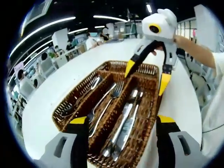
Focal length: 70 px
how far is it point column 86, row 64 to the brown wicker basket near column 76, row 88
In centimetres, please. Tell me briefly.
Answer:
Approximately 33.3cm.
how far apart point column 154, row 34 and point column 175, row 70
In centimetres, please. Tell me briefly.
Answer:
Best guess: 30.4cm.
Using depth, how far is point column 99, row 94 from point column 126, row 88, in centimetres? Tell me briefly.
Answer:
Straight line: 8.8cm.
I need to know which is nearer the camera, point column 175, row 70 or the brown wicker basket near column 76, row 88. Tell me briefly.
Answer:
That's the brown wicker basket near column 76, row 88.
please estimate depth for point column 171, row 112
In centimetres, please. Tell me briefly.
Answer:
Somewhere near 16.5cm.
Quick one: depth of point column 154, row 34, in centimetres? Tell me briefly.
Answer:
Roughly 12.0cm.
